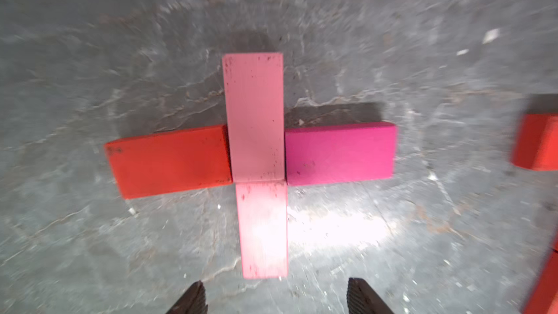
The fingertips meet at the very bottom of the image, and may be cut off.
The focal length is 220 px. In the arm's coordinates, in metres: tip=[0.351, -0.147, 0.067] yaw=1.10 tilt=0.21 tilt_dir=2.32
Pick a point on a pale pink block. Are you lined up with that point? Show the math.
Pale pink block: at (262, 228)
Where the gripper would land: (273, 242)
Error right in the image: about -0.006 m
Error up in the image: about 0.009 m
Image right, in the arm's axes = (cos(yaw), sin(yaw)) = (cos(1.10), sin(1.10)) = (0.454, 0.891)
Image up, in the arm's axes = (-sin(yaw), cos(yaw)) = (-0.891, 0.454)
Move = error right * image right + error up * image up = -0.006 * (0.454, 0.891) + 0.009 * (-0.891, 0.454) = (-0.011, -0.001) m
New position = tip + move = (0.351, -0.147) + (-0.011, -0.001) = (0.340, -0.148) m
Length of the move = sqrt((-0.011)^2 + (-0.001)^2) = 0.011 m
Lined up (within 0.02 m)? 0.011 < 0.02, so yes
